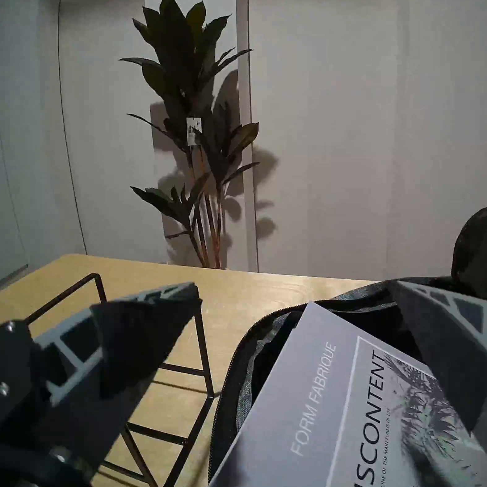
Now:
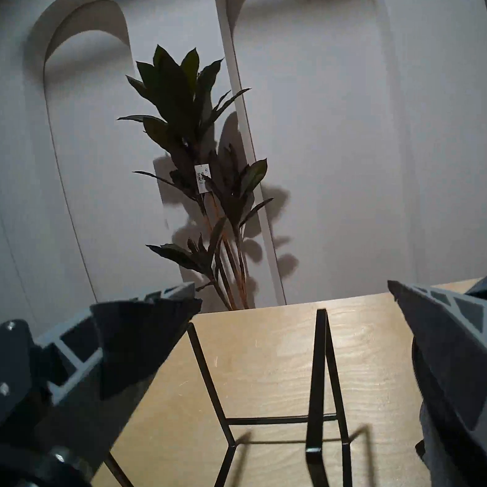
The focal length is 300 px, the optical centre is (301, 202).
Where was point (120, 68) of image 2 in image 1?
[132, 8]
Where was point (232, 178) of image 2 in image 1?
[222, 136]
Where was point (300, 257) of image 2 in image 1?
[278, 223]
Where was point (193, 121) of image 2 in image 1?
[192, 73]
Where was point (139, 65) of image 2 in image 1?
[145, 10]
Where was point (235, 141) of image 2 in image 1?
[232, 100]
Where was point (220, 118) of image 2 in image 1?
[219, 74]
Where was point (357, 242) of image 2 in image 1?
[336, 219]
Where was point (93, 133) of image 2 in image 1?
[98, 68]
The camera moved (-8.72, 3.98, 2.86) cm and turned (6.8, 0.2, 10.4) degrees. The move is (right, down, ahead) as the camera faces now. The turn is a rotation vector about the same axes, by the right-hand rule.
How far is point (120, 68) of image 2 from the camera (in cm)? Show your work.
Same point in image 1: (132, 8)
Lens distortion: too large to triangulate
Depth by eye ≈ 160.3 cm
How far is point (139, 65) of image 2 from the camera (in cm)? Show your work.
Same point in image 1: (145, 10)
Lens distortion: too large to triangulate
Depth by eye ≈ 107.1 cm
